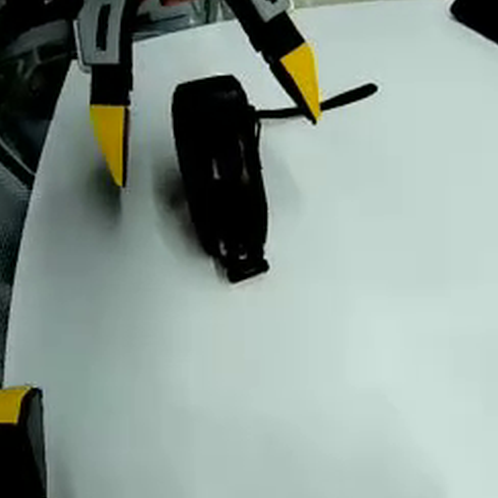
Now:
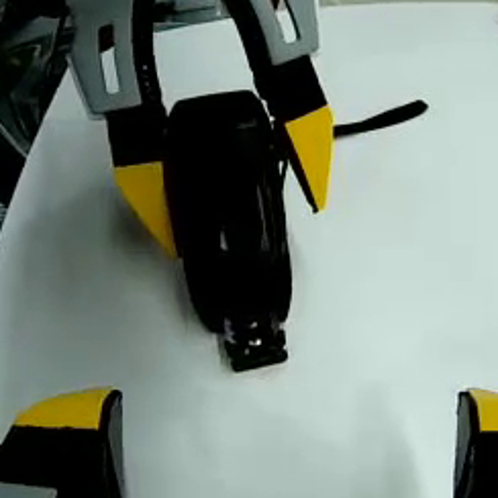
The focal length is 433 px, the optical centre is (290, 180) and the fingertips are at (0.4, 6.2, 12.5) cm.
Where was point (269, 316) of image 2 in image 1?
[255, 241]
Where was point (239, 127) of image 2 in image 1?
[223, 96]
